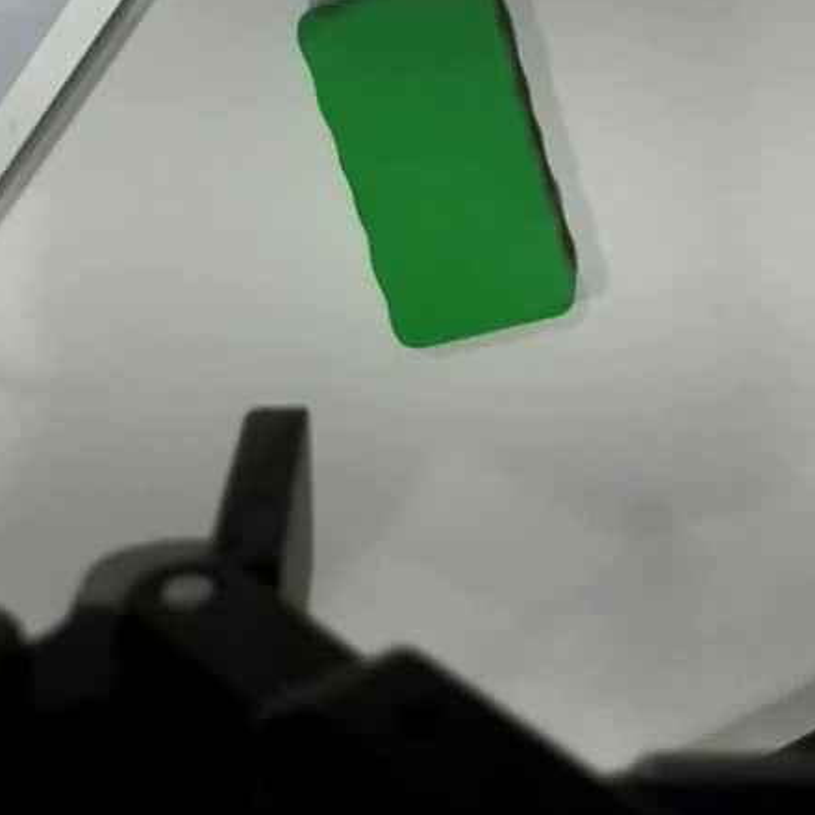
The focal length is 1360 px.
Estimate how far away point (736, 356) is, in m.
0.413
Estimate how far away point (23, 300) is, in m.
0.433
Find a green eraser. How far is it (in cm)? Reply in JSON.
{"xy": [410, 47], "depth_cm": 37.0}
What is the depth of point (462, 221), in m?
0.384
